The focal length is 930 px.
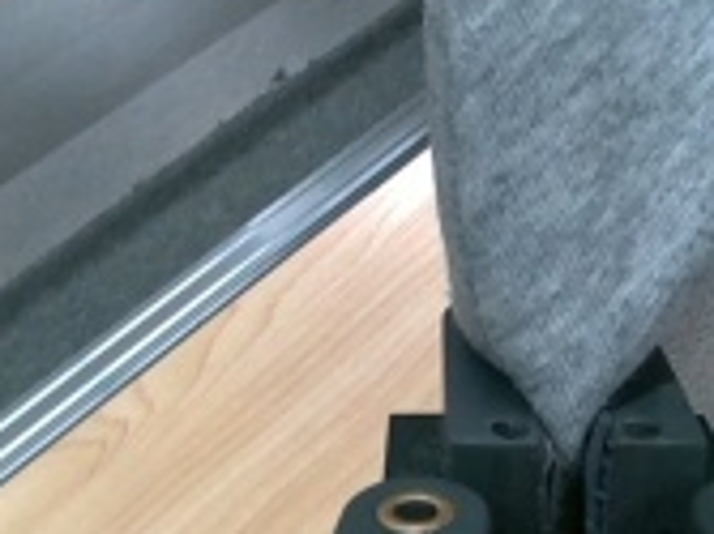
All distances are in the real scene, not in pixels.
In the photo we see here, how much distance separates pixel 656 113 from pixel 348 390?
31.9cm

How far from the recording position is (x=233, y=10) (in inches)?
67.04

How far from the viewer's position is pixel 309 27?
1.617 metres

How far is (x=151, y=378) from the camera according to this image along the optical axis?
0.426 meters

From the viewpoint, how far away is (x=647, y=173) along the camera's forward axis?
0.280 feet

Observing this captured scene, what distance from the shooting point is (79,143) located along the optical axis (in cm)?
154.4

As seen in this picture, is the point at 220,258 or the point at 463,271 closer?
the point at 463,271

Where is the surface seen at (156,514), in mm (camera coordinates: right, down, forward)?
(-80, 100, 378)

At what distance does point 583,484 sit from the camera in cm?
8.5

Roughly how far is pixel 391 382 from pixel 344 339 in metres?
0.034

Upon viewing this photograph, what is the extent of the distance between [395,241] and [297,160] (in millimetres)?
979

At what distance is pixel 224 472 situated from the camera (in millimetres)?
383

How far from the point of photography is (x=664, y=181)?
3.37 inches

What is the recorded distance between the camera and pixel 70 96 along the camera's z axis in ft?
5.348

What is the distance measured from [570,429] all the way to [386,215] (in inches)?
14.71

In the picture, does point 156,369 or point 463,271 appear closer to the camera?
point 463,271

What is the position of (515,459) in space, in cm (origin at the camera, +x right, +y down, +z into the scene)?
(1.4, 1.7, 7.9)

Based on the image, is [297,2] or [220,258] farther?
[297,2]

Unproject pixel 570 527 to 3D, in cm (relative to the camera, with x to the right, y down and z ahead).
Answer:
(2.1, 2.5, 8.7)

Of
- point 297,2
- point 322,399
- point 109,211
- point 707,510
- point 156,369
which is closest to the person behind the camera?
point 707,510

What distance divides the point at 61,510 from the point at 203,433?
6.4 cm

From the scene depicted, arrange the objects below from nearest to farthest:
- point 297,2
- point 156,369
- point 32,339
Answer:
point 156,369, point 32,339, point 297,2
